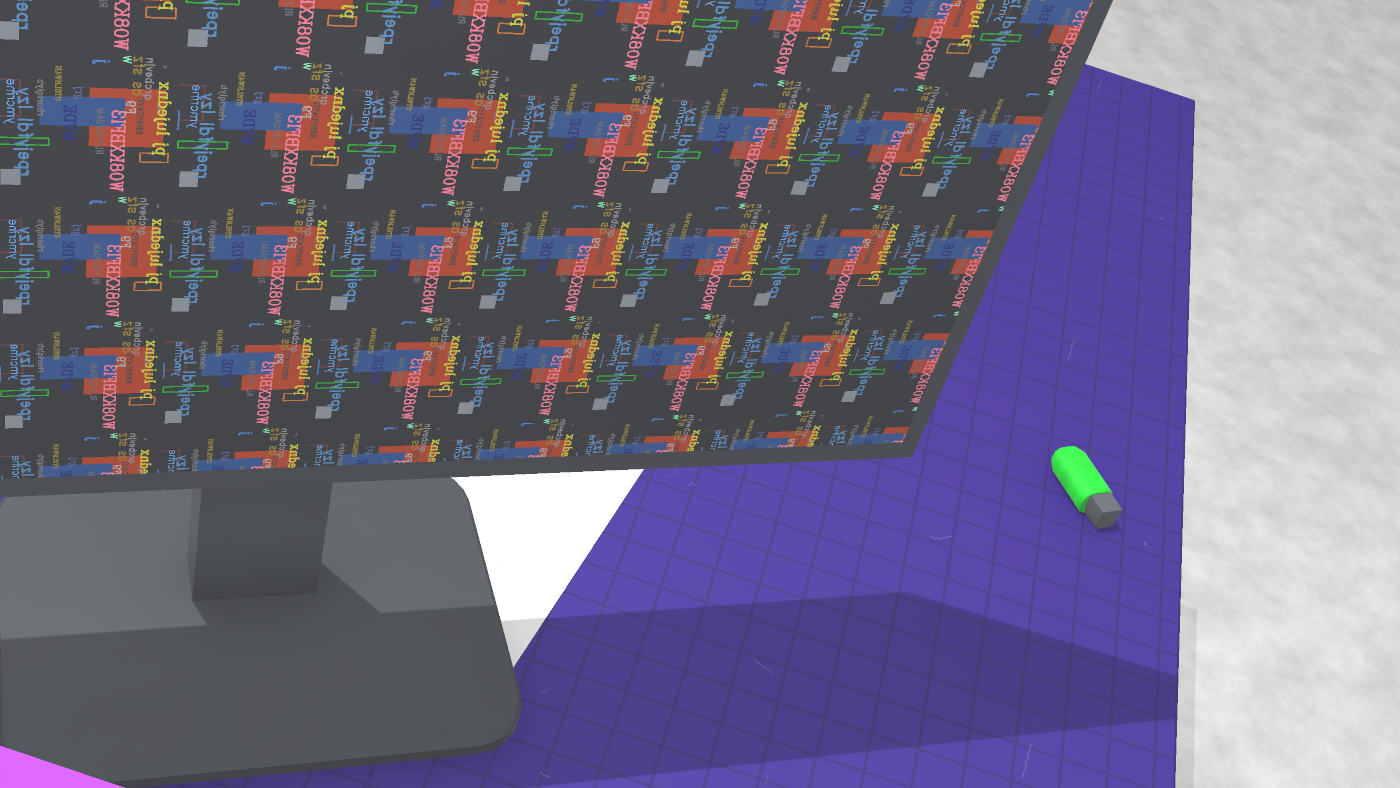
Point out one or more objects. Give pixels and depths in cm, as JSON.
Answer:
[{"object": "monitor", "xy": [443, 320], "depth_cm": 73.9}]

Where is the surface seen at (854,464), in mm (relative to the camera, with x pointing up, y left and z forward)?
(-38, -84, 1015)

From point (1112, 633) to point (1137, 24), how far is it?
2419mm

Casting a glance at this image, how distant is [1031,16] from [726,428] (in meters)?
0.23

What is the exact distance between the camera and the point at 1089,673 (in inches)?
37.09

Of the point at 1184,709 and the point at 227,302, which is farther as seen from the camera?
the point at 1184,709

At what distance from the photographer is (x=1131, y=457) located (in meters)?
1.08

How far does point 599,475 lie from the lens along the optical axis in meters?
0.96

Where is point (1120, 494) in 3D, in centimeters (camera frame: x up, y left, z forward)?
(-5.7, -23.7, 104.9)

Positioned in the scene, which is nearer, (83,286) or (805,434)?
(83,286)

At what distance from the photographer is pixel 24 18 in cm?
59.6

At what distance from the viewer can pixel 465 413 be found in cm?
78.0

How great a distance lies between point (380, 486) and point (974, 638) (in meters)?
0.31

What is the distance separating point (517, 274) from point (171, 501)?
24.2cm

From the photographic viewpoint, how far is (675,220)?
0.74 meters

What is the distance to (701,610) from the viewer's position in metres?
0.91

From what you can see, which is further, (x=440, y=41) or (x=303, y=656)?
(x=303, y=656)

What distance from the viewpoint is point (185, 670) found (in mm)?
802
